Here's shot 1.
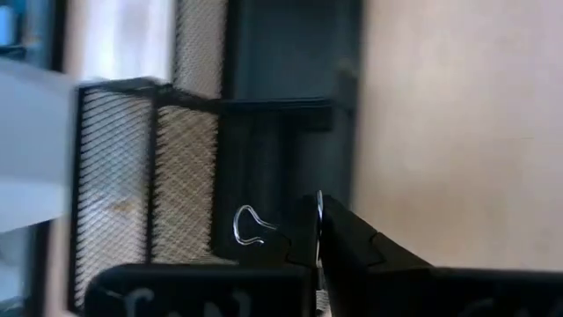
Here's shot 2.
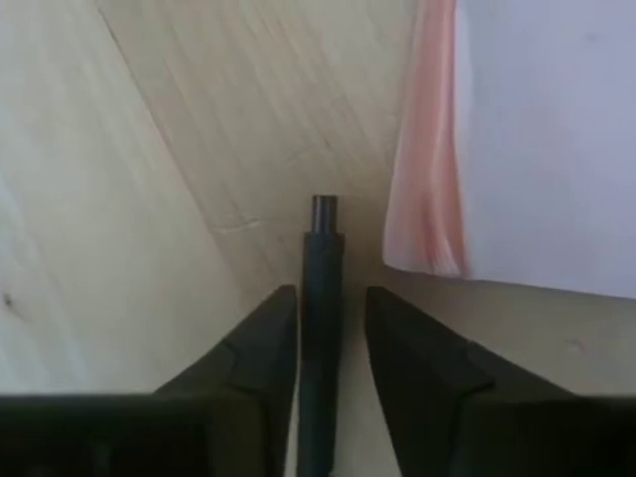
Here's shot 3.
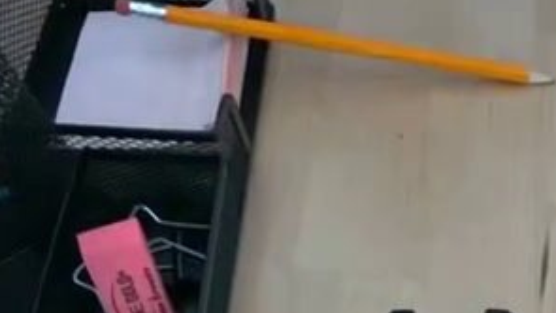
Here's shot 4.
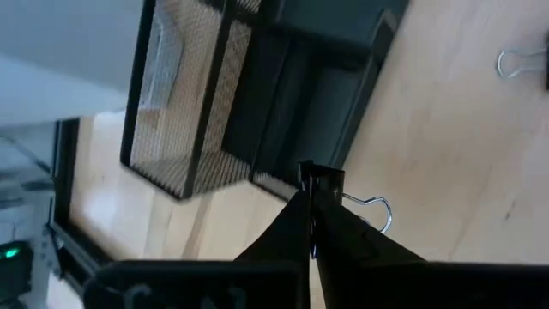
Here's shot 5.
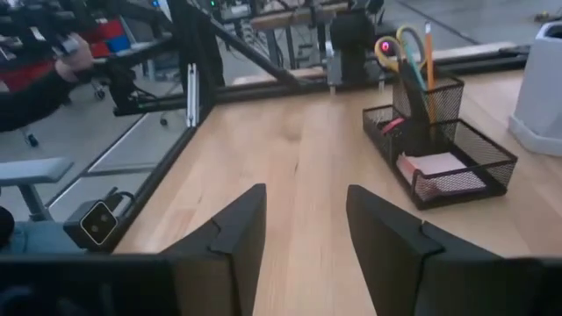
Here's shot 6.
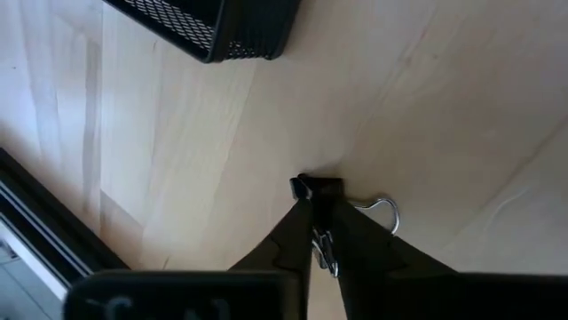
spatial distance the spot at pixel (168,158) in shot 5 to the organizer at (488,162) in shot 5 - 49.6 centimetres.
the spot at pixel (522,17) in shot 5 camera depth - 312.3 centimetres.
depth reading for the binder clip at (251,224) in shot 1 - 19.5 centimetres.
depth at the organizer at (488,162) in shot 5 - 33.0 centimetres.
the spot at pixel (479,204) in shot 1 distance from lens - 13.6 centimetres.
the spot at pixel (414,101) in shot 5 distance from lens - 40.0 centimetres.
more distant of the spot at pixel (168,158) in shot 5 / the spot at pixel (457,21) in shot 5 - The spot at pixel (457,21) in shot 5.
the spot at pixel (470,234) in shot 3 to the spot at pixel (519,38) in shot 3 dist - 10.7 centimetres.
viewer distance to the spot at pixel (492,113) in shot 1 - 13.5 centimetres.
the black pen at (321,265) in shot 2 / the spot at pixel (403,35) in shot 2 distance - 5.7 centimetres.
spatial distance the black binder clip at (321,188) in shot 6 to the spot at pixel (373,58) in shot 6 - 4.8 centimetres.
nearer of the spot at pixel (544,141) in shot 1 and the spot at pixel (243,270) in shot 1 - The spot at pixel (243,270) in shot 1.
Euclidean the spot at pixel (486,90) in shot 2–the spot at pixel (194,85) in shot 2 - 7.0 centimetres.
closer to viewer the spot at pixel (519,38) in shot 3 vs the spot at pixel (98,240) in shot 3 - The spot at pixel (98,240) in shot 3.
